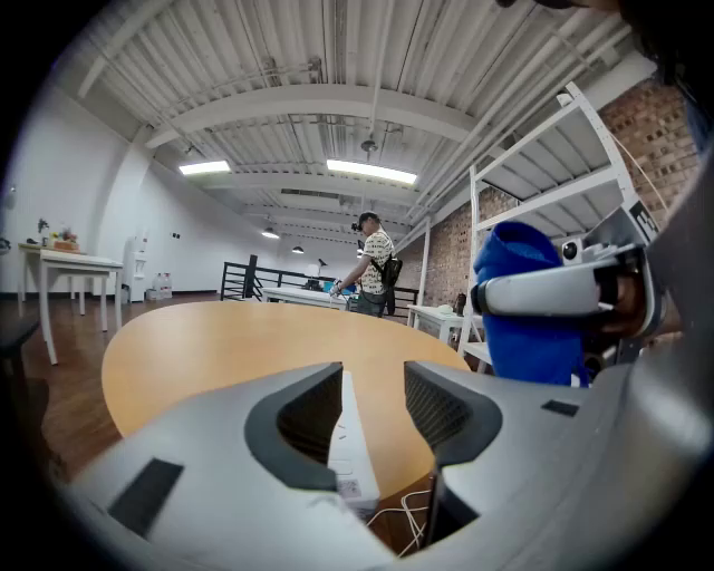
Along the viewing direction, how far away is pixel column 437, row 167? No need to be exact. about 215 centimetres
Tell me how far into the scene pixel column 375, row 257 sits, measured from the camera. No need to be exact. about 147 centimetres
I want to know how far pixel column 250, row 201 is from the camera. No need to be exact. about 362 centimetres
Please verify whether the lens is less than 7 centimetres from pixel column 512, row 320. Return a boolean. false
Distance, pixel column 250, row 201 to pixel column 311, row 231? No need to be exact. about 184 centimetres
